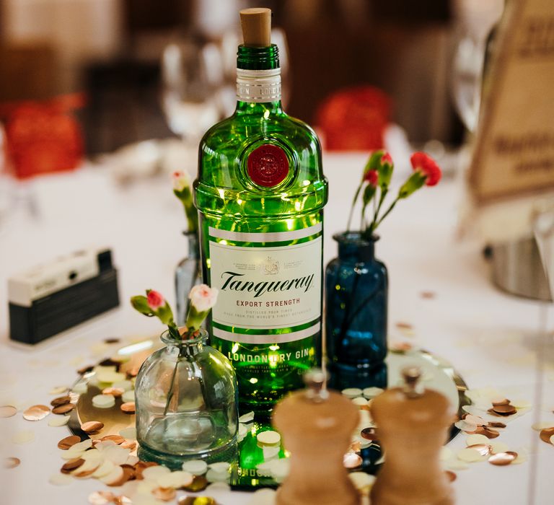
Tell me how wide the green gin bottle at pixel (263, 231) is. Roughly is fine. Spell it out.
Nine centimetres.
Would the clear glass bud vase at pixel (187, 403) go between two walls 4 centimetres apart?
No.
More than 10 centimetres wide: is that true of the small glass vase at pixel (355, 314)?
No.
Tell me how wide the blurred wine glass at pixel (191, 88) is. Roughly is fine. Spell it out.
Six centimetres.
